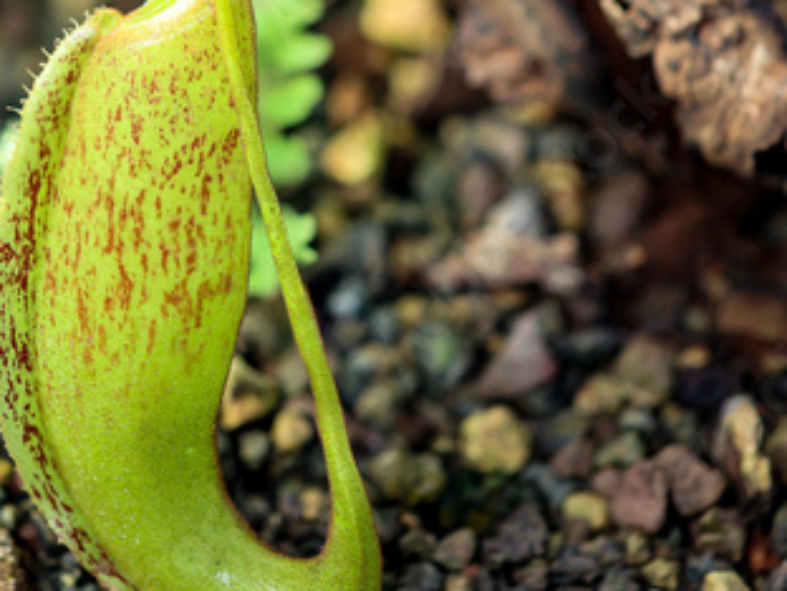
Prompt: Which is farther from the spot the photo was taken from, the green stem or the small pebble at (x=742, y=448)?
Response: The small pebble.

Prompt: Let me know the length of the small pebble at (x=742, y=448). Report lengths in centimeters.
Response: About 1.3 cm.

